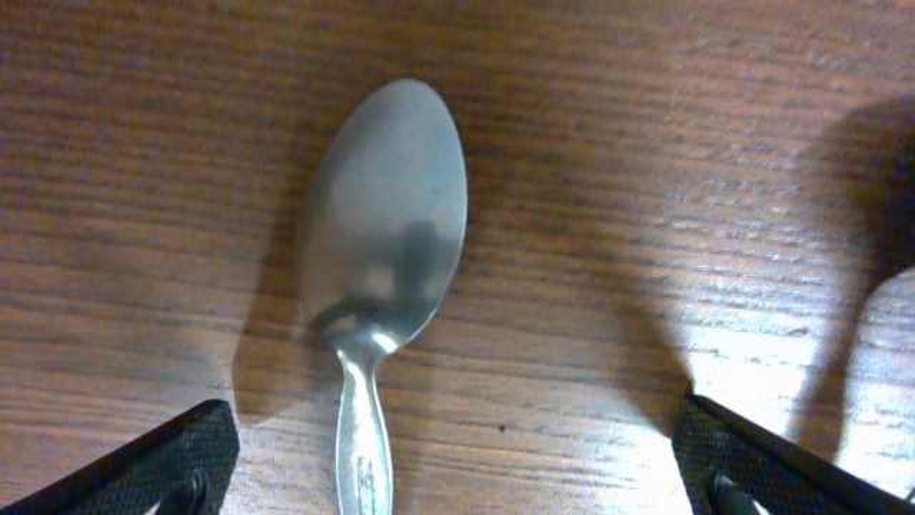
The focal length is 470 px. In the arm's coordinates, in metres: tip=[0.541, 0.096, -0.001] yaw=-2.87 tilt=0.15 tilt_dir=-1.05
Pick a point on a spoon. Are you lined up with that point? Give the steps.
Spoon: pixel (382, 222)
Where the gripper would land: (455, 414)
Error right in the image ≈ -0.012 m
Error up in the image ≈ 0.043 m
Image right, in the arm's axes = (cos(yaw), sin(yaw)) = (cos(-2.87), sin(-2.87)) = (-0.963, -0.268)
Image up, in the arm's axes = (-sin(yaw), cos(yaw)) = (0.268, -0.963)
Move = error right × image right + error up × image up = -0.012 × (-0.963, -0.268) + 0.043 × (0.268, -0.963) = (0.023, -0.038) m
Goal = tip + move = (0.541, 0.096) + (0.023, -0.038) = (0.564, 0.058) m
Distance to move = √(0.023² + (-0.038)²) = 0.044 m
Lined up (within 0.02 m)? 0.044 ≥ 0.02, so no
